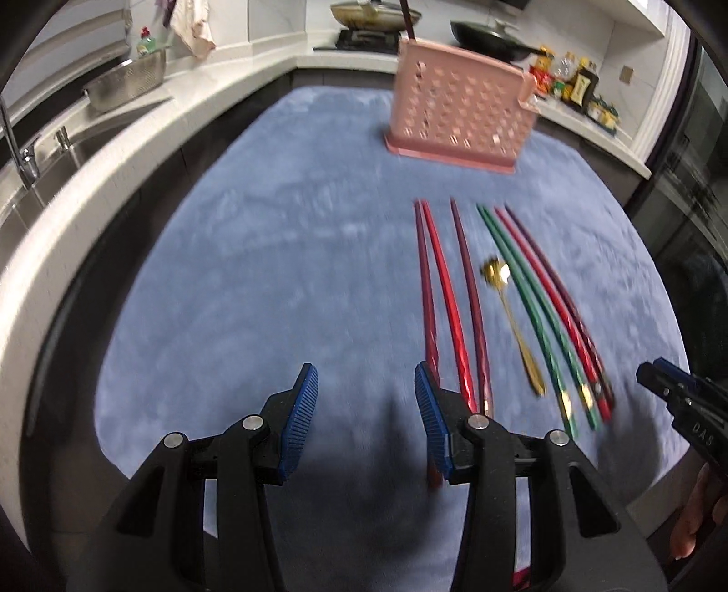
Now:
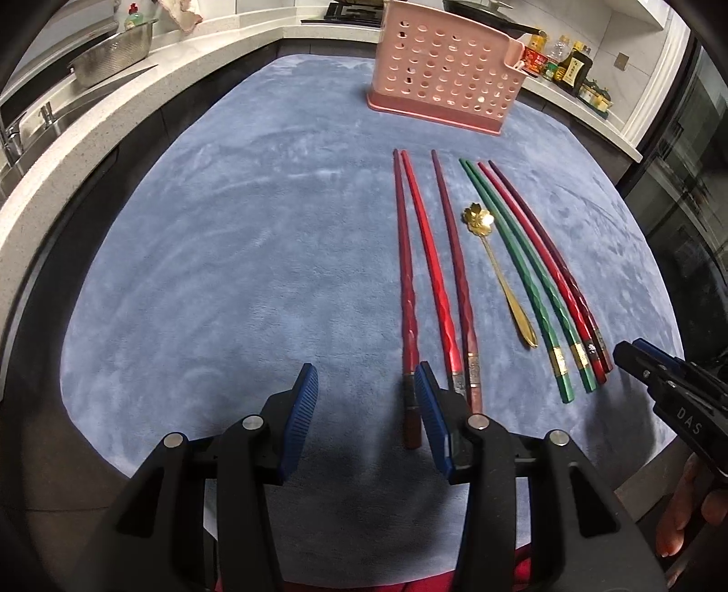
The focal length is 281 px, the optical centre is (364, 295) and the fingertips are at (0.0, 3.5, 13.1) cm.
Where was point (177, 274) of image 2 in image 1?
[214, 331]
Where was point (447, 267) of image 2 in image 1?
[467, 323]
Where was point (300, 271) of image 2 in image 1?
[333, 333]
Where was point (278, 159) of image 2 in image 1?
[304, 212]
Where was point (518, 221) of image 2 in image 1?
[532, 269]
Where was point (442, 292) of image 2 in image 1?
[462, 346]
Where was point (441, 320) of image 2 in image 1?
[460, 373]
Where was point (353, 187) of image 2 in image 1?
[378, 244]
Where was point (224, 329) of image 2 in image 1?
[264, 386]
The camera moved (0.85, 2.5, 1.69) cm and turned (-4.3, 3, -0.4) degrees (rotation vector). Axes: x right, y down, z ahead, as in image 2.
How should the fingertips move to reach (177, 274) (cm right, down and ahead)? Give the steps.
Match in image 1: (214, 331)
Lens distortion: too large to triangulate
Depth ≈ 15.2 cm
Right of the camera ≈ -12.2 cm
Down from the camera ≈ -1.4 cm
Offset = (right, down, depth) − fingertips = (-12.2, -1.4, 15.2) − (0.0, 3.5, 13.1) = (-12.2, -4.9, 2.1) cm
Would the fingertips close on that exact spot? no
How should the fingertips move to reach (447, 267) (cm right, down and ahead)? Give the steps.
Match in image 1: (467, 323)
Lens distortion: too large to triangulate
Depth ≈ 18.1 cm
Right of the camera ≈ 5.5 cm
Down from the camera ≈ -1.9 cm
Offset = (right, down, depth) − fingertips = (5.5, -1.9, 18.1) − (0.0, 3.5, 13.1) = (5.5, -5.4, 5.0) cm
Would the fingertips close on that exact spot? no
